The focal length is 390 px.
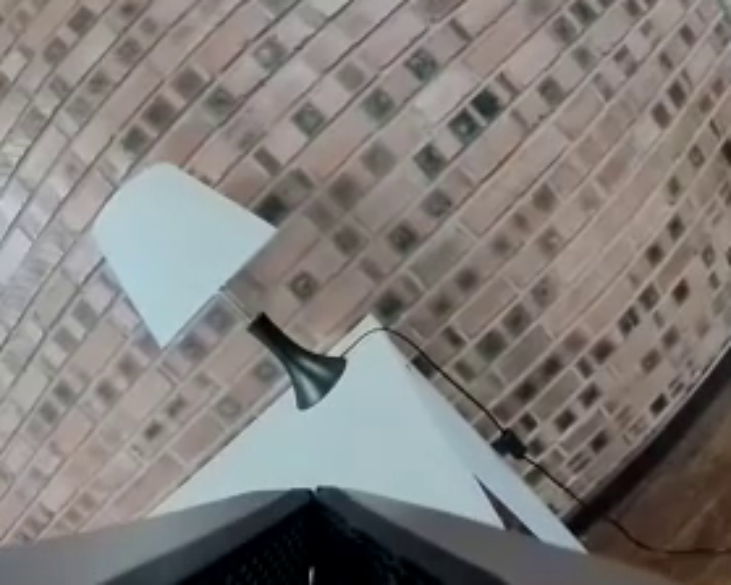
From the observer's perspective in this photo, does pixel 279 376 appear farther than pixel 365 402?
Yes

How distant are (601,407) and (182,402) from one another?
0.813 meters

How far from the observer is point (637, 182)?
66.1 cm

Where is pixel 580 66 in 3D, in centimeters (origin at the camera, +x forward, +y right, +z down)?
(61.2, 38.7, -39.2)

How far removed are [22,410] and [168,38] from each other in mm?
766

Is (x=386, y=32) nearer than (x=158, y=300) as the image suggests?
No

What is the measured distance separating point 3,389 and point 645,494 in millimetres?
1430

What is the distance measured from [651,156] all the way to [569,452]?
59.7cm

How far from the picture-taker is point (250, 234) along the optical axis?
43.7 centimetres

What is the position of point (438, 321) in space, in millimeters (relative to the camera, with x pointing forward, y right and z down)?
(665, 124, 48)

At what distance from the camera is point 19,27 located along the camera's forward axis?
18.59 inches

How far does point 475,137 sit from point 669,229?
0.441m

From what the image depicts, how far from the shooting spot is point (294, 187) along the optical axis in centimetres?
59.8

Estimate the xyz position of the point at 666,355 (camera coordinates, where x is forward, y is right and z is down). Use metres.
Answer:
(0.741, 0.638, 0.129)

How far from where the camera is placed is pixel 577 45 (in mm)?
605

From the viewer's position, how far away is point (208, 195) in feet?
1.446

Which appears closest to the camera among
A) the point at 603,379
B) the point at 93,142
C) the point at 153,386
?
the point at 93,142

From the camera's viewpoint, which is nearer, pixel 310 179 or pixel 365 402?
pixel 365 402

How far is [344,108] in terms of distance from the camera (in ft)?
1.919

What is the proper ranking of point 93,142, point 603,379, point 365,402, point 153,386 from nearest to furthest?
1. point 365,402
2. point 93,142
3. point 153,386
4. point 603,379

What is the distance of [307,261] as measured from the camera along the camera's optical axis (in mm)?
622

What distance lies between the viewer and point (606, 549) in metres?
0.745

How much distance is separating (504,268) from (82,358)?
76.5 centimetres
